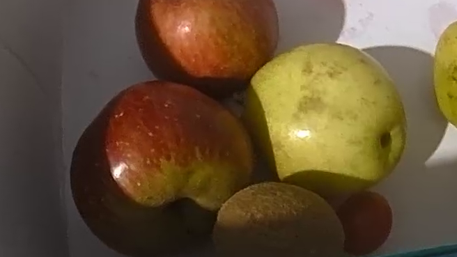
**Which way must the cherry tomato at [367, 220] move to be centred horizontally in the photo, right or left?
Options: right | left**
left

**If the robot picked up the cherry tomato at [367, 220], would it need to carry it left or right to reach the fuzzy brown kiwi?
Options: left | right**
left

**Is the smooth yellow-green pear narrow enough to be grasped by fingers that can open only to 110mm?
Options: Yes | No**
Yes

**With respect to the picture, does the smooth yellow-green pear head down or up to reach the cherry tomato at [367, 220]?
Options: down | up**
down

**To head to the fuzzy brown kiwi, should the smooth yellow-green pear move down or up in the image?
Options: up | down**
down

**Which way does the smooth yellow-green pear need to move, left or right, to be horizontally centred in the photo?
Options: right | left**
left

